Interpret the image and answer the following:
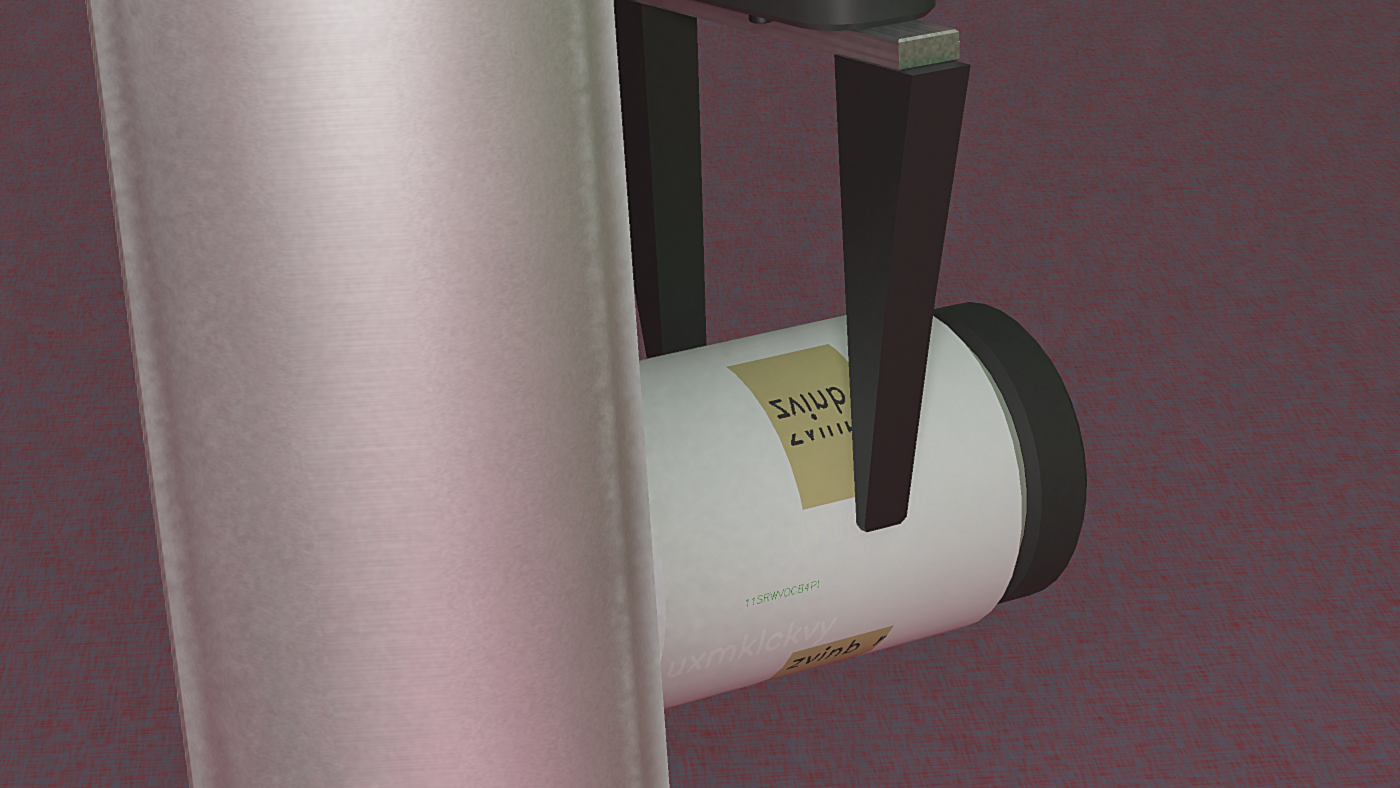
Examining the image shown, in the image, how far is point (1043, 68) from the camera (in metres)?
2.727

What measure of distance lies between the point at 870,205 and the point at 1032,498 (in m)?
0.086

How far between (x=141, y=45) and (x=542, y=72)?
4.1cm

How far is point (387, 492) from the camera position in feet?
1.368

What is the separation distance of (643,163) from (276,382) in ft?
1.299

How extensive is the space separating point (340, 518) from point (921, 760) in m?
1.112

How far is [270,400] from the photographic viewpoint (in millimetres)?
414

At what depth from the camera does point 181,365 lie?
16.50 inches

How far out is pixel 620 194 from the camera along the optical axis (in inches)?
16.89

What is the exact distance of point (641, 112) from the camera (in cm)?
80.1

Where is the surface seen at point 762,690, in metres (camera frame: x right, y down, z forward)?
(0.025, 0.119, 1.594)

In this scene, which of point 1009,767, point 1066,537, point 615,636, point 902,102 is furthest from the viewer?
point 1009,767

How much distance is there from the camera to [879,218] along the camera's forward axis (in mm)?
736

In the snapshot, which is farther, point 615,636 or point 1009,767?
point 1009,767

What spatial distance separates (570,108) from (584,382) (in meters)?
0.031

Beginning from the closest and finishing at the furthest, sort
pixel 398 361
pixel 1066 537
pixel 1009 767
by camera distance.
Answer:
1. pixel 398 361
2. pixel 1066 537
3. pixel 1009 767

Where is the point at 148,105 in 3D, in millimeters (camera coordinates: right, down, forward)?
(-56, -29, 407)

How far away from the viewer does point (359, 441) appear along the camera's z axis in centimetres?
41.4

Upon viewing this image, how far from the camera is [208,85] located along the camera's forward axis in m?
0.400

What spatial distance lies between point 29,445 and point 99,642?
0.300 m

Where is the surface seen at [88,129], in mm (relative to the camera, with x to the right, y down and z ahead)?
(-407, -176, 2651)

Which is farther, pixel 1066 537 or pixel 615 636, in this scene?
pixel 1066 537

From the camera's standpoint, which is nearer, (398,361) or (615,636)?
(398,361)
